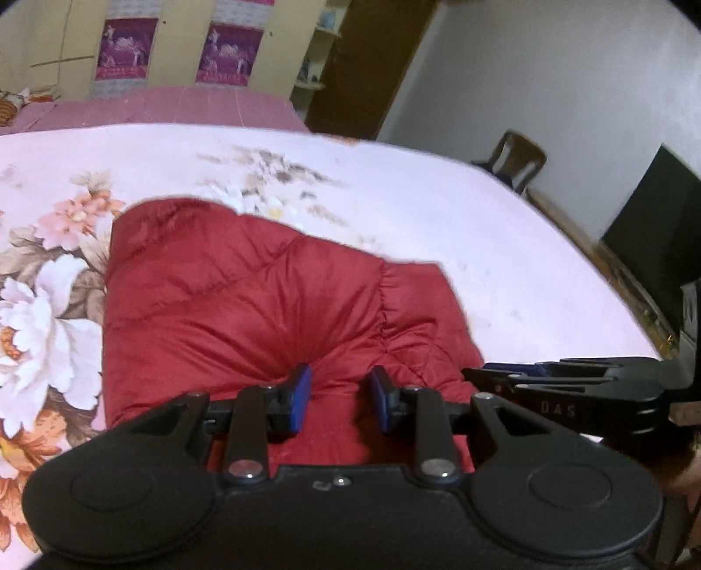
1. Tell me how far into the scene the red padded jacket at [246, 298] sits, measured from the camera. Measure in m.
around 0.147m
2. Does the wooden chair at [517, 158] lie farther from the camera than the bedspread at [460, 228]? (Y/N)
Y
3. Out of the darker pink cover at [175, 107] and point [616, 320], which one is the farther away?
the darker pink cover at [175, 107]
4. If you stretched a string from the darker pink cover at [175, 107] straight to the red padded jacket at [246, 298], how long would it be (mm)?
around 1518mm
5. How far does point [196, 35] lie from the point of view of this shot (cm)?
around 144.5cm
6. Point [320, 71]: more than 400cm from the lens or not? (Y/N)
N
